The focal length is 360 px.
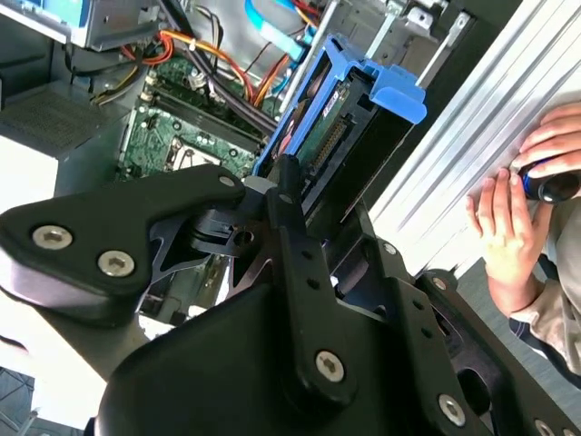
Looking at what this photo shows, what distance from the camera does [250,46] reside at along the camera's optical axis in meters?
0.400

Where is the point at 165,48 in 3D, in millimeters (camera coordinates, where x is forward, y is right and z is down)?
(360, -125, -169)

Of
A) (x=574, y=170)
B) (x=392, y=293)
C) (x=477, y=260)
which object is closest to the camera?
(x=392, y=293)

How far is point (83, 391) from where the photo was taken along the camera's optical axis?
0.062m

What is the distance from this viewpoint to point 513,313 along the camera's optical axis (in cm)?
61.0

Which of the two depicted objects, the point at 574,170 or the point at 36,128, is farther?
the point at 574,170

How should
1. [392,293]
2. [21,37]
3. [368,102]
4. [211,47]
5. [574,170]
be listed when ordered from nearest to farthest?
[392,293], [368,102], [211,47], [21,37], [574,170]

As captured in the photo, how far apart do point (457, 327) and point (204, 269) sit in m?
0.438

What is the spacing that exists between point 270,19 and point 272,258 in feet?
1.198

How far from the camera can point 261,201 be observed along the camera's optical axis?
0.121 metres

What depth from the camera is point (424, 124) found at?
261 millimetres

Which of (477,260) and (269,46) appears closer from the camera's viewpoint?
(269,46)

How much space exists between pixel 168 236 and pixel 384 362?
66mm

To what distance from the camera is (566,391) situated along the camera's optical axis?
2.043 metres

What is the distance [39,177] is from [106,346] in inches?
12.88

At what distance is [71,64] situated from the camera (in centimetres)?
41.2

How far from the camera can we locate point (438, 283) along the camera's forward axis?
11.7 centimetres

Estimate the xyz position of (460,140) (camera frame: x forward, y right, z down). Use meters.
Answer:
(0.445, 0.213, -0.094)

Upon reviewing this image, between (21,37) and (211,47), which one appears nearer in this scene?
(211,47)

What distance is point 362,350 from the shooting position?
0.080 m

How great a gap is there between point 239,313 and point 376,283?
0.169 ft

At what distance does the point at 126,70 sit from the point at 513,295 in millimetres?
634

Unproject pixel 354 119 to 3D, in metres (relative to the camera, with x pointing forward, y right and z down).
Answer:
(0.128, 0.023, -0.034)
